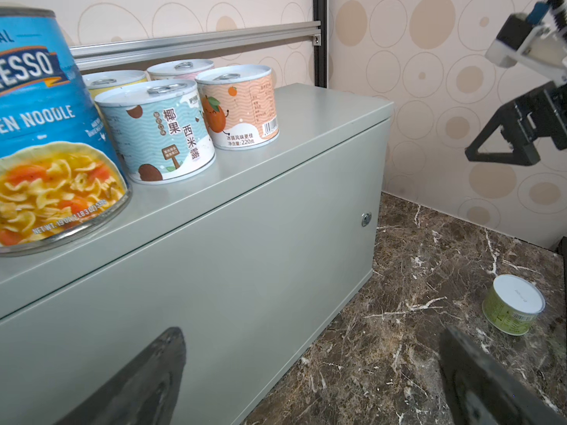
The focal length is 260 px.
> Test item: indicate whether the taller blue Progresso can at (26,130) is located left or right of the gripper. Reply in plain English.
To grasp the taller blue Progresso can at (26,130), the jaws have to slide left.
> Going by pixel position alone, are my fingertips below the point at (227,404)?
No.
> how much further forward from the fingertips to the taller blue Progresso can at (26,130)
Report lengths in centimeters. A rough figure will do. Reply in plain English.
In the pointing direction, the distance still to close between the jaws and the taller blue Progresso can at (26,130) is 7 centimeters.
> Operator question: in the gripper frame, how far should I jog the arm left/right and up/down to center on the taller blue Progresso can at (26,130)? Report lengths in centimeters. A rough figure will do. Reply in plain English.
The sideways and vertical offset from the gripper's axis to the taller blue Progresso can at (26,130) is 14 centimeters to the left and 6 centimeters up.
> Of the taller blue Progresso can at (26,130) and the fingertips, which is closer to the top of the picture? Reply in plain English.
The taller blue Progresso can at (26,130) is closer to the top edge than the fingertips.
